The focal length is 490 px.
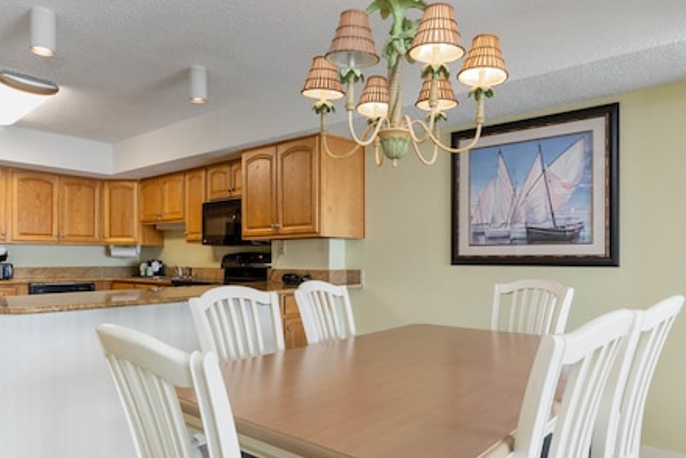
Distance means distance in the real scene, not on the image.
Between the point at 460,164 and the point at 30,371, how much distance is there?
106 inches

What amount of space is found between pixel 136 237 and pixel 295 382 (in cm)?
464

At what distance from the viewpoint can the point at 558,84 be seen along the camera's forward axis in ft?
8.38

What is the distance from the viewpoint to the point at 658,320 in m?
1.27

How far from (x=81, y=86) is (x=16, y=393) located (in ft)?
7.02

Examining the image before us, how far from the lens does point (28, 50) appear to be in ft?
9.24

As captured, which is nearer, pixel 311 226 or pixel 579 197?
pixel 579 197

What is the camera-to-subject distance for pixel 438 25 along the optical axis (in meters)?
1.46

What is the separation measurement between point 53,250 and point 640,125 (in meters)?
5.40

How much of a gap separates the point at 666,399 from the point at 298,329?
2335 mm

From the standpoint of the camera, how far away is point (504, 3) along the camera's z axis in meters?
2.41

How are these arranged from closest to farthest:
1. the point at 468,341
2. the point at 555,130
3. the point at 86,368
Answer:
the point at 468,341
the point at 86,368
the point at 555,130

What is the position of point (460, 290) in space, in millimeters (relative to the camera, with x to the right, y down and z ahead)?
(796, 423, 3300)

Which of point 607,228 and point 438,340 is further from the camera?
point 607,228

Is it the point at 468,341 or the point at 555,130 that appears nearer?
the point at 468,341

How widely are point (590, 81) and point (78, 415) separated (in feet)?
9.95

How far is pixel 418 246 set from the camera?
11.7 ft

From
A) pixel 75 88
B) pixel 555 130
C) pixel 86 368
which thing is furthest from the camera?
pixel 75 88

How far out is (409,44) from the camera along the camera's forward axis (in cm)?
167

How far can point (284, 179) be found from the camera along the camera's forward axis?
3794mm

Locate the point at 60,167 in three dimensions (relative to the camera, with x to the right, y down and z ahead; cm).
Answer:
(-268, -57, 467)

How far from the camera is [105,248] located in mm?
5698

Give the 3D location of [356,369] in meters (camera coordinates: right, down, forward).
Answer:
(0.04, 0.45, 1.52)
